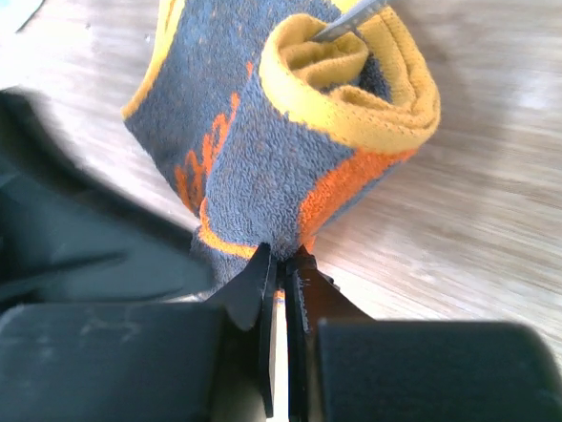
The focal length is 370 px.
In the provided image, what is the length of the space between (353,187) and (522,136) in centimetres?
5.9

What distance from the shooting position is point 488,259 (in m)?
0.137

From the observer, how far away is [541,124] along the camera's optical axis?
0.114 metres

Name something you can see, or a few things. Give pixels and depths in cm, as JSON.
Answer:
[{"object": "orange towel", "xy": [298, 138], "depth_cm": 11.1}]

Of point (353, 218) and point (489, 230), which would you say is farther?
point (353, 218)

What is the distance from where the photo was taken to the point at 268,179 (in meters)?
0.123

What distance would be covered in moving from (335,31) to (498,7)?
0.166ft

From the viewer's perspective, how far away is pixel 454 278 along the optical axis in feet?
0.483

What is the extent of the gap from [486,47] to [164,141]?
0.501 ft

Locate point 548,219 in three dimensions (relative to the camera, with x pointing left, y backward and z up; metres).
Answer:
(-0.089, -0.121, -0.003)

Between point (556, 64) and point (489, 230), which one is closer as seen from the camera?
point (556, 64)

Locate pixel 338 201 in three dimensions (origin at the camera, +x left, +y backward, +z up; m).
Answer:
(-0.018, -0.119, 0.003)

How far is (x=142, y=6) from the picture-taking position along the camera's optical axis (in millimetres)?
213

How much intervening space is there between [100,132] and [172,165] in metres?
0.120

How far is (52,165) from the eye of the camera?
0.164m

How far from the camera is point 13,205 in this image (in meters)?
0.141

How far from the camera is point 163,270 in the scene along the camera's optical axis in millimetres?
158

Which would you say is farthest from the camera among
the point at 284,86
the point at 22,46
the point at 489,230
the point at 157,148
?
the point at 22,46
